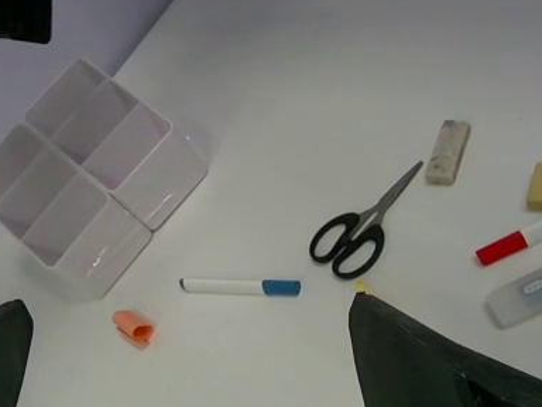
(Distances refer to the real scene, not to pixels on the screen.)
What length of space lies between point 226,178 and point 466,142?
9.04 inches

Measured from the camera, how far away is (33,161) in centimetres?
56.2

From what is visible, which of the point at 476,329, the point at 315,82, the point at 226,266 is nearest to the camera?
the point at 476,329

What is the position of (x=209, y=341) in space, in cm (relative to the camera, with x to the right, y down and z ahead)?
(-5.1, 11.5, 45.7)

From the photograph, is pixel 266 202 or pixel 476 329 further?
pixel 266 202

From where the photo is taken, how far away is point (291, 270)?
45.9cm

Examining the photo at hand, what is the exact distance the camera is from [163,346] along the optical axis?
1.566 feet

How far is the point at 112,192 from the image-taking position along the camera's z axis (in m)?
0.525

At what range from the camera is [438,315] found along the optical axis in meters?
0.378

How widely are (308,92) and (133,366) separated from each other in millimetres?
321

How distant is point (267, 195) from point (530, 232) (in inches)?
8.95

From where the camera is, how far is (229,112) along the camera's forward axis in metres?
0.635

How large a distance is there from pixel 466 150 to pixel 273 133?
0.644 feet

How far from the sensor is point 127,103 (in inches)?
23.68

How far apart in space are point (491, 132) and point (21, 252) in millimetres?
557

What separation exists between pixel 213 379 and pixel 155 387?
59 millimetres

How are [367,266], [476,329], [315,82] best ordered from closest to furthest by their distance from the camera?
1. [476,329]
2. [367,266]
3. [315,82]

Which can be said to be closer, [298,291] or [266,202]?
[298,291]

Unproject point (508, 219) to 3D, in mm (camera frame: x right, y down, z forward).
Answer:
(160, 12, 395)

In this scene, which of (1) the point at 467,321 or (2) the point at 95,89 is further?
(2) the point at 95,89

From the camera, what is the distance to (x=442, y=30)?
541mm

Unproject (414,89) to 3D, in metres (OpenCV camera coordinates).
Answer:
(0.125, -0.099, 0.514)

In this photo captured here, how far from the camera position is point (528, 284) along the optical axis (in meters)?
0.350
